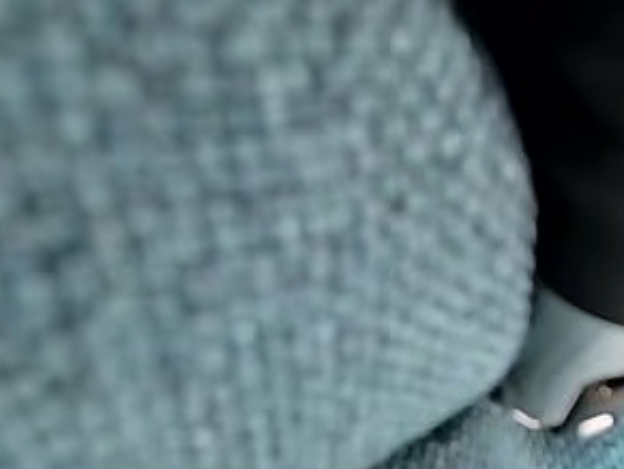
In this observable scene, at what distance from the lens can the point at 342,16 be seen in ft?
0.177

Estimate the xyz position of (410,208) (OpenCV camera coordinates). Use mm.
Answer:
(10, -3, 63)

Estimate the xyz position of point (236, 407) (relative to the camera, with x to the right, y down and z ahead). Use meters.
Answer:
(-0.007, 0.017, 0.064)

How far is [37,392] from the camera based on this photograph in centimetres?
5.6

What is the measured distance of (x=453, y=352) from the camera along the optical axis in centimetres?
7.5

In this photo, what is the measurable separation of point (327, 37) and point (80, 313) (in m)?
0.030

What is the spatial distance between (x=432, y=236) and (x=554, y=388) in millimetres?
35

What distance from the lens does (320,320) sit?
6.3cm

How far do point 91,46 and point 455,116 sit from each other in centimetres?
3.2

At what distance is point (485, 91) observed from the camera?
6.3 centimetres

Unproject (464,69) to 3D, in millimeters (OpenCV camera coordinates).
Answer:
(15, -16, 61)

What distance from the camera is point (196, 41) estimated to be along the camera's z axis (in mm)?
51

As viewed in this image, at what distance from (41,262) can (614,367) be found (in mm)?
64

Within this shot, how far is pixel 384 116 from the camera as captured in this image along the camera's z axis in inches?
2.31

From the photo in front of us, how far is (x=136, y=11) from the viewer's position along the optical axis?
4.9 cm

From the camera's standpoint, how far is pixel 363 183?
0.060m

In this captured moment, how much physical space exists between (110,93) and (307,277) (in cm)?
2.3
